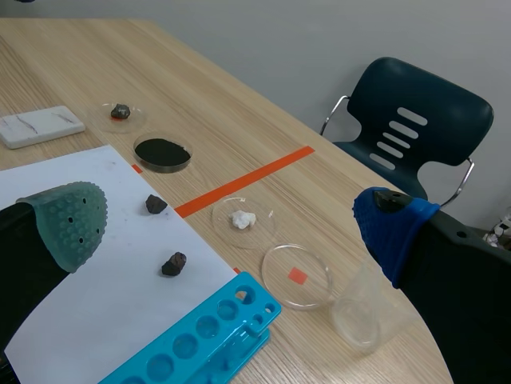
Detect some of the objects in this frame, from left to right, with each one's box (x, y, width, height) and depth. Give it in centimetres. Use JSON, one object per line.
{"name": "white paper sheet", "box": [0, 146, 236, 238], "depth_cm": 29.9}
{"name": "clear petri dish", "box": [98, 102, 49, 32], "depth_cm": 54.1}
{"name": "blue test tube rack", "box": [99, 272, 182, 112], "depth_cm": 23.7}
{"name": "dark rock", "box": [111, 103, 20, 16], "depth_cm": 52.0}
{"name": "clear petri dish", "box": [133, 131, 59, 43], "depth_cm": 48.3}
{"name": "dark rock", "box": [145, 194, 23, 20], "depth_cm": 39.6}
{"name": "dark rock", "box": [161, 252, 25, 24], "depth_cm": 33.6}
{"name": "clear petri dish", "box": [212, 197, 64, 52], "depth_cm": 42.8}
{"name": "white cotton ball", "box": [230, 210, 26, 20], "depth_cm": 42.1}
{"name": "clear petri dish", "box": [261, 244, 72, 66], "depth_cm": 39.4}
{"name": "dark green chair", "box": [320, 58, 173, 148], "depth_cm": 112.1}
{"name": "clear plastic cup", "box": [331, 257, 88, 96], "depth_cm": 30.7}

